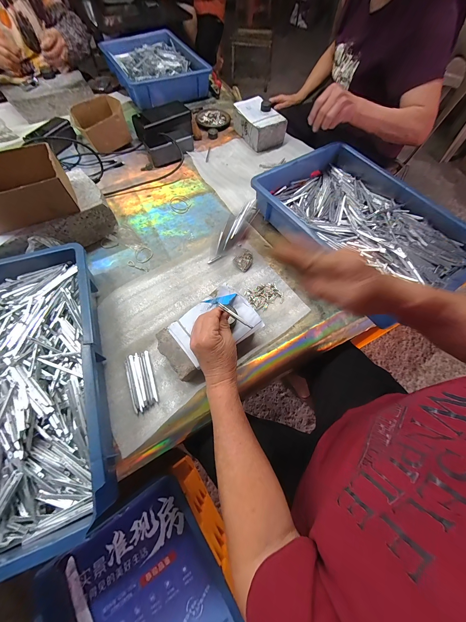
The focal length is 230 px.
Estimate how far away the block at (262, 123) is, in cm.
71.2
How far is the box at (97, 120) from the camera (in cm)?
67.2
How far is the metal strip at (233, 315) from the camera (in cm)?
33.1
